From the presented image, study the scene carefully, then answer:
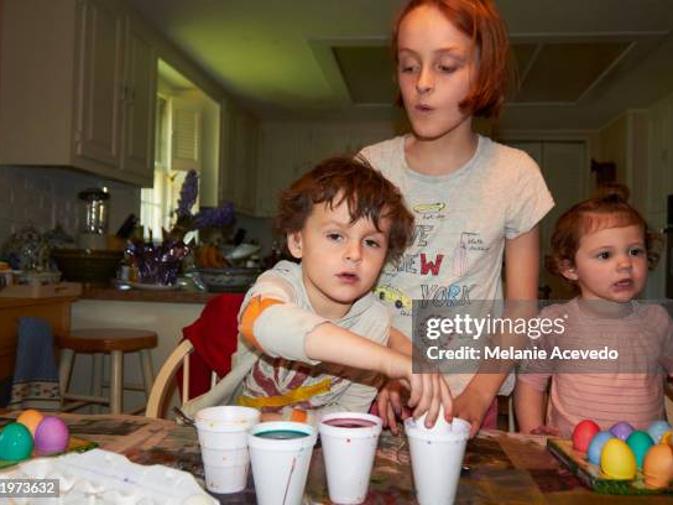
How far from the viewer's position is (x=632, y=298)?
4.69 ft

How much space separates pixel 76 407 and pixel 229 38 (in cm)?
239

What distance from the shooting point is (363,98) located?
549 centimetres

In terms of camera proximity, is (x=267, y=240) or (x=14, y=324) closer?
(x=14, y=324)

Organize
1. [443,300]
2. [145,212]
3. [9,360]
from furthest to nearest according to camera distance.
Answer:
[145,212]
[9,360]
[443,300]

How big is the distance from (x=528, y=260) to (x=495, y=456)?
1.62 ft

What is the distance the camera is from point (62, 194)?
3.59m

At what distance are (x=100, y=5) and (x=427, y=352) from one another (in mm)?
2791

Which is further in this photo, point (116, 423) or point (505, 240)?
point (505, 240)

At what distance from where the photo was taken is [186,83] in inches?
194

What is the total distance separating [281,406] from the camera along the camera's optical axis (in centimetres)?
117

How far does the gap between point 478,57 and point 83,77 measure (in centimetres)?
244

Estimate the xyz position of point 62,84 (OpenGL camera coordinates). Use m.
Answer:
(-1.23, 0.75, -3.07)

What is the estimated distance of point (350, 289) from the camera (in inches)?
43.3

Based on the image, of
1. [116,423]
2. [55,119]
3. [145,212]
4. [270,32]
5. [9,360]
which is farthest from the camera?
[145,212]

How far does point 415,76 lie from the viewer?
1221mm

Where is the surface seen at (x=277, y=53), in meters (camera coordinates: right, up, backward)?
(-0.38, 1.28, -4.41)

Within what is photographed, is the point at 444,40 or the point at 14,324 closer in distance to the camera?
the point at 444,40

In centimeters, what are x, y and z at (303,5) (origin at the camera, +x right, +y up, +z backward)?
(-17, 130, -359)

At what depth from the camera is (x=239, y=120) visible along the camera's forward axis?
5849 millimetres

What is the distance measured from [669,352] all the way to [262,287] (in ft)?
2.77

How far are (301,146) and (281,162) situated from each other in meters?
0.25

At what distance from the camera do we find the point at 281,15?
3.74m
